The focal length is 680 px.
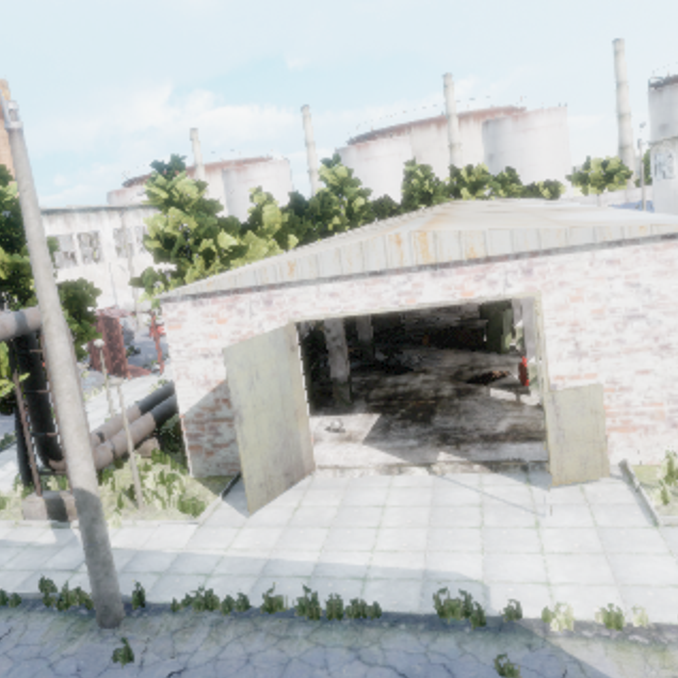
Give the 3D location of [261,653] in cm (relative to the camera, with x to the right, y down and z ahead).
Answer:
(-126, 485, 1056)

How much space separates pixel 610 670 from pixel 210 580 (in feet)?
22.1

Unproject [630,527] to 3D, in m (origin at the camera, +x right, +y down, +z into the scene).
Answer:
(5.18, 3.44, 13.51)

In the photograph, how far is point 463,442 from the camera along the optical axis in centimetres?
1851

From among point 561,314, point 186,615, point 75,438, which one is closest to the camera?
point 75,438

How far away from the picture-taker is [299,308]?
55.3 ft

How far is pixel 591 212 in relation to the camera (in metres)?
23.6

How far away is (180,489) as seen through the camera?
17.2 m

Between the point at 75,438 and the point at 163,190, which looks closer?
the point at 75,438

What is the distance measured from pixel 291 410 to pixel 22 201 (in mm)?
8486

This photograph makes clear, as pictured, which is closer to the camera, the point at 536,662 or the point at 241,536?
the point at 536,662

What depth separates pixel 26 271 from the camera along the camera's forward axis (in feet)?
53.8

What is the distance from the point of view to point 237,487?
17290mm

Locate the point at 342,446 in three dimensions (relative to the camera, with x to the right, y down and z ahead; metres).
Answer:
(-0.03, 2.97, 19.17)

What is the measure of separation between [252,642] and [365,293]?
8.42 metres

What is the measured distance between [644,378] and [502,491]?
3905 millimetres

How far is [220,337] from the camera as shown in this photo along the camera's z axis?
684 inches

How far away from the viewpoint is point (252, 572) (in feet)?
42.7

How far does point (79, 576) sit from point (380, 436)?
9.21 metres

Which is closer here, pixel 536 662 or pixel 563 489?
pixel 536 662

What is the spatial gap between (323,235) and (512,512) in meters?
34.6

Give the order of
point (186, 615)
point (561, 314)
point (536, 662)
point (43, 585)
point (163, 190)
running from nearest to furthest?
point (536, 662) → point (186, 615) → point (43, 585) → point (561, 314) → point (163, 190)

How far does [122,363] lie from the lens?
106ft
